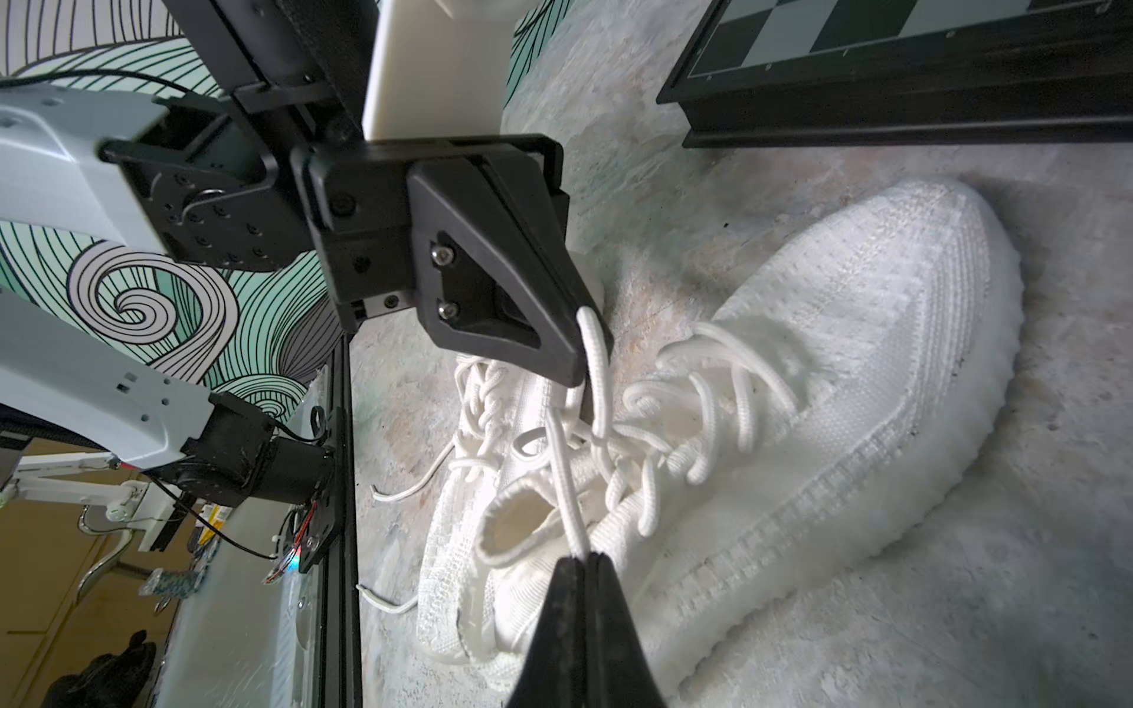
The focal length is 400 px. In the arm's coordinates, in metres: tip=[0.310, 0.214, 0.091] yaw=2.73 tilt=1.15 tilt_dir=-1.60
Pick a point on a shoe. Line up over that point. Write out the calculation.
Shoe: pixel (804, 426)
Where the gripper would land: (680, 585)
Offset right in the picture ≈ 0.046 m
Offset up in the picture ≈ 0.039 m
Picture right, in the arm's axes = (cos(yaw), sin(yaw)) = (cos(2.73), sin(2.73)) = (-0.916, 0.400)
Picture up, in the arm's axes = (-sin(yaw), cos(yaw)) = (-0.400, -0.916)
Move = offset right · picture right + offset up · picture up = 0.046 · (-0.916, 0.400) + 0.039 · (-0.400, -0.916) = (-0.058, -0.017) m
Target = tip + move = (0.310, 0.214) + (-0.058, -0.017) = (0.252, 0.197) m
Distance to move = √((-0.058)² + (-0.017)²) = 0.060 m
Lined up to begin with (within 0.02 m)? 0.060 ≥ 0.02, so no
